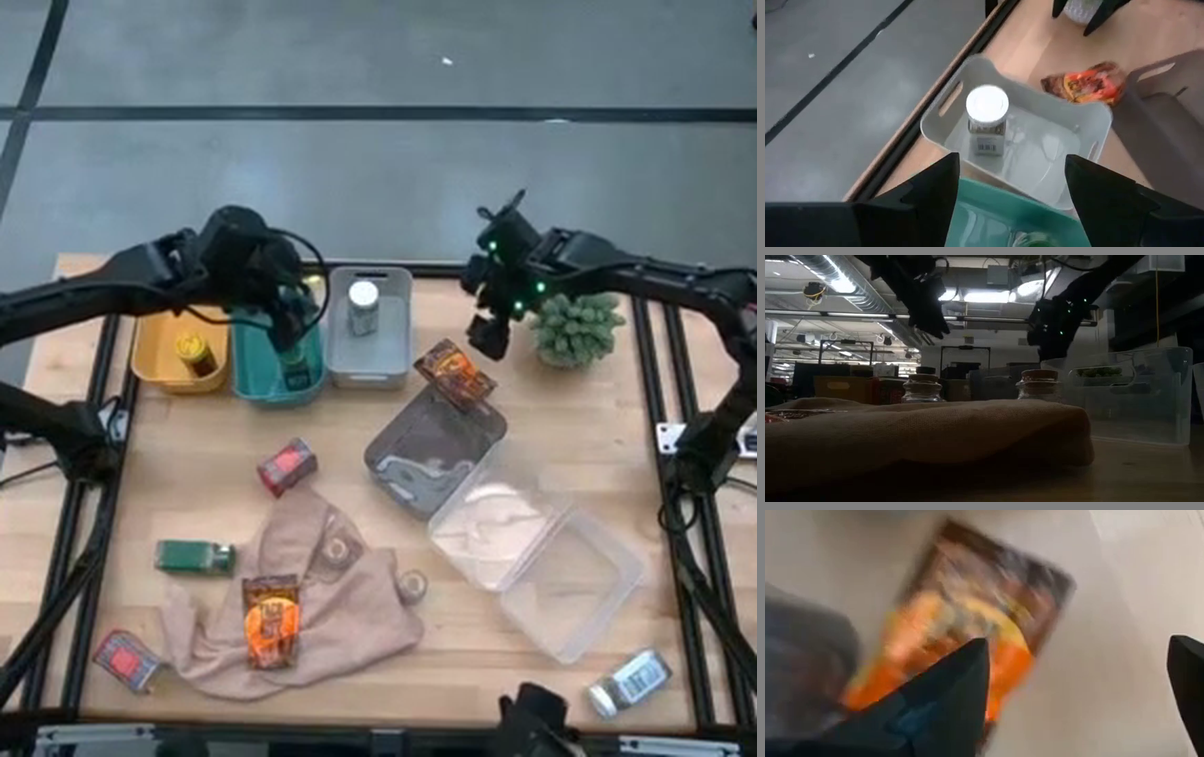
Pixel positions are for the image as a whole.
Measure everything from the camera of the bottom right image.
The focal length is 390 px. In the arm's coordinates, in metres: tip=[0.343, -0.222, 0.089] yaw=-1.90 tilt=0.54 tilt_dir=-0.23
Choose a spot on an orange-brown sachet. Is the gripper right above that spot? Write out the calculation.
Orange-brown sachet: pixel (959, 634)
Where the gripper would land: (1073, 658)
Gap right in the picture ~ -0.058 m
Gap up in the picture ~ 0.012 m
Picture right, in the arm's axes = (cos(yaw), sin(yaw)) = (cos(-1.90), sin(-1.90)) = (-0.323, -0.946)
Picture up, in the arm's axes = (-sin(yaw), cos(yaw)) = (0.946, -0.323)
Move = gap right * picture right + gap up * picture up = -0.058 * (-0.323, -0.946) + 0.012 * (0.946, -0.323) = (0.030, 0.051) m
Goal = tip + move = (0.343, -0.222) + (0.030, 0.051) = (0.373, -0.171) m
Distance to move = sqrt(0.030**2 + 0.051**2) = 0.059 m
Lined up (within 0.02 m)? 0.059 >= 0.02, so no
